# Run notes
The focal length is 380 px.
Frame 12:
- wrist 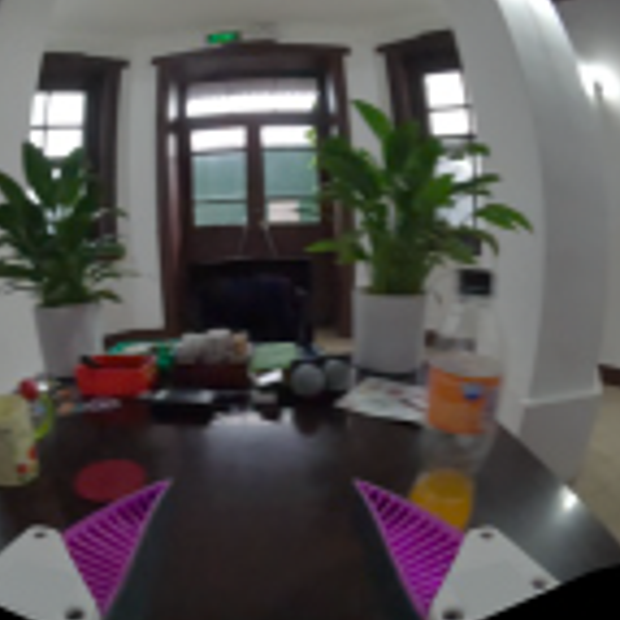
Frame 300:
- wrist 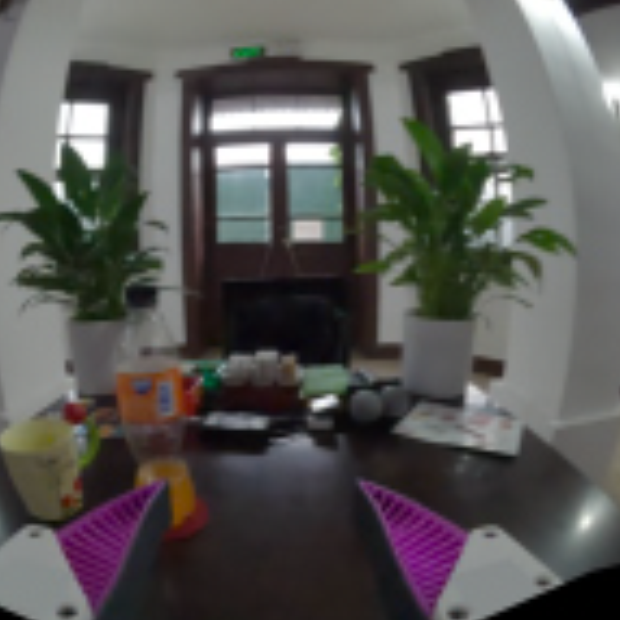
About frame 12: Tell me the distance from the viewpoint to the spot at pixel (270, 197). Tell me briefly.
About 370.4 centimetres.
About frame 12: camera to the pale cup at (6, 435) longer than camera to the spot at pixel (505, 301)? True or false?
False
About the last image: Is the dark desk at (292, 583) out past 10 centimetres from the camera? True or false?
True
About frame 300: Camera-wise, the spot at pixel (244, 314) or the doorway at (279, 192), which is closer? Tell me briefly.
Going with the spot at pixel (244, 314).
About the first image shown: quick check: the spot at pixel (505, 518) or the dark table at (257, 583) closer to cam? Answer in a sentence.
It looks like the dark table at (257, 583) is nearer.
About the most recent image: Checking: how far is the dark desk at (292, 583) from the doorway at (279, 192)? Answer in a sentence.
They're about 371.5 centimetres apart.
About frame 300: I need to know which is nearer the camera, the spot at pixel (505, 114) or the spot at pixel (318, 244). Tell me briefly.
Closer: the spot at pixel (505, 114)
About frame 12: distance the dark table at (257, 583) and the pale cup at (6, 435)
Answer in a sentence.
The distance is about 30.1 centimetres.
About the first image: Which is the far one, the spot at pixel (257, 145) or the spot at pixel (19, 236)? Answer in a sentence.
The spot at pixel (257, 145) sits farther back.
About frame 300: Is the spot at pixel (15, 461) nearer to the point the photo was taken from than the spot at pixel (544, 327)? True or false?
True
